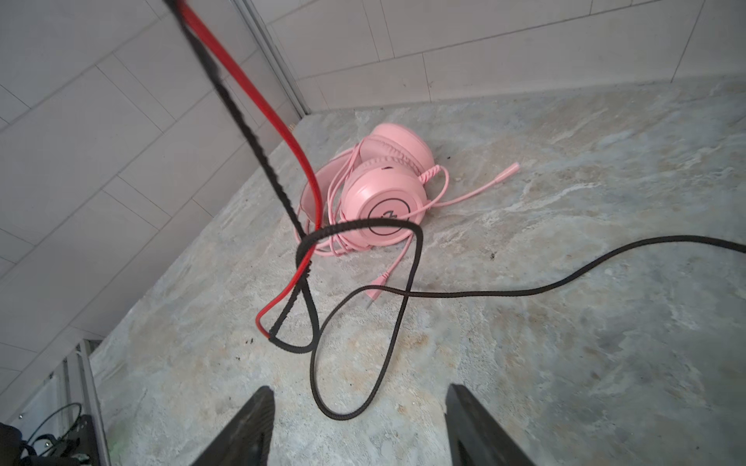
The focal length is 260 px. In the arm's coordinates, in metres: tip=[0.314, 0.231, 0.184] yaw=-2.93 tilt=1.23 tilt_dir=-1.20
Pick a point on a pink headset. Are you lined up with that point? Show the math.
Pink headset: at (382, 172)
Where the gripper would land, going straight down: (441, 454)
Gap right in the image: about 0.002 m
Gap up in the image: about 0.220 m
Image right, in the arm's axes = (cos(yaw), sin(yaw)) = (cos(-2.93), sin(-2.93)) = (-0.978, -0.210)
Image up, in the arm's axes = (-sin(yaw), cos(yaw)) = (0.210, -0.978)
Move = gap right * image right + gap up * image up = 0.002 * (-0.978, -0.210) + 0.220 * (0.210, -0.978) = (0.044, -0.216) m
Target = tip + move = (0.314, 0.231) + (0.044, -0.216) = (0.358, 0.015) m
Distance to move = sqrt(0.044^2 + (-0.216)^2) = 0.220 m
Lined up (within 0.02 m)? 0.220 >= 0.02, so no
